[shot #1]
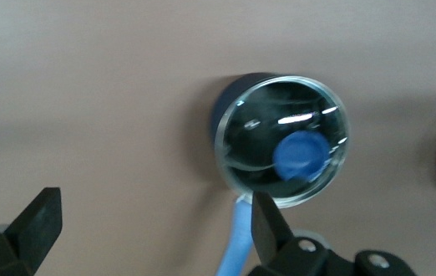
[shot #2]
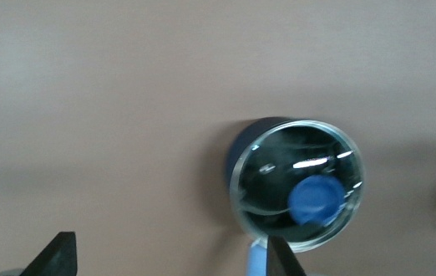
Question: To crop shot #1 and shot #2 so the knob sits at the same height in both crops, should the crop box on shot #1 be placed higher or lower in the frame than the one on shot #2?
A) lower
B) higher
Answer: B

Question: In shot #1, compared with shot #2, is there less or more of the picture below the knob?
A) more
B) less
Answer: A

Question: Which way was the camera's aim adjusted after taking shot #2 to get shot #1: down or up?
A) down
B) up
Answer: A

